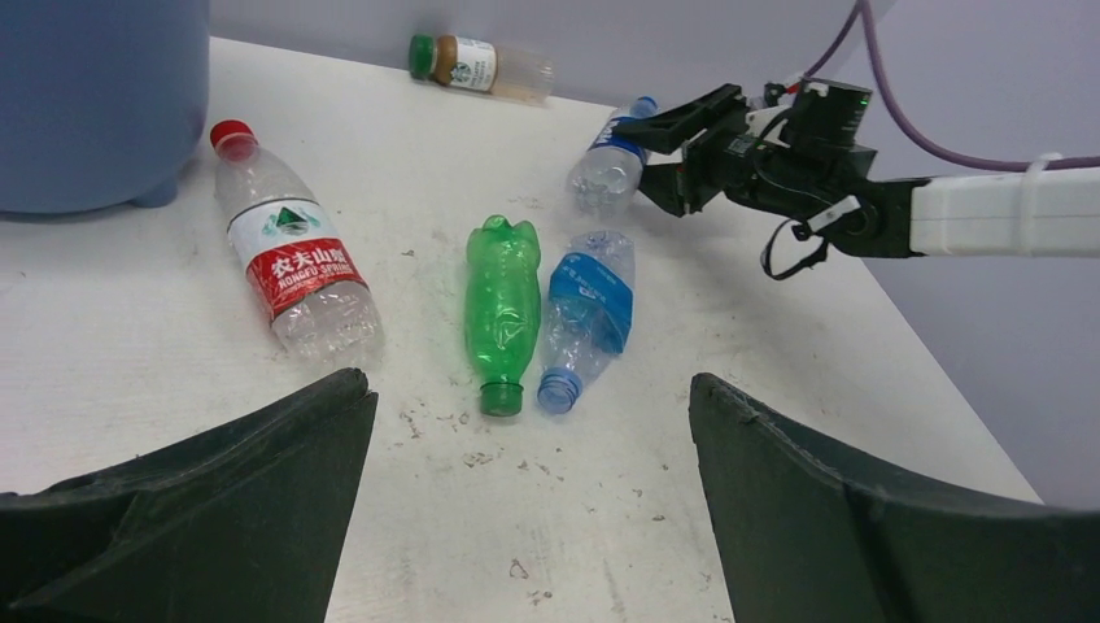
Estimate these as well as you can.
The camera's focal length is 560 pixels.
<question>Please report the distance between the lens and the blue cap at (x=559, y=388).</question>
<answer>42.5 centimetres</answer>
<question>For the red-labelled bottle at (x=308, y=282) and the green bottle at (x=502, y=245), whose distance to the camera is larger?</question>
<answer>the green bottle</answer>
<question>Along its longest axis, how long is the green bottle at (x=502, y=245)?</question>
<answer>15.8 centimetres</answer>
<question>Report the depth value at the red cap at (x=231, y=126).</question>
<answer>43.5 centimetres</answer>
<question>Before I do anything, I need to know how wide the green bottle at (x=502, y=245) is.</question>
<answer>5.7 centimetres</answer>
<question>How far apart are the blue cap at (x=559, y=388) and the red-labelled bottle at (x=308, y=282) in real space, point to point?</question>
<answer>19.3 centimetres</answer>
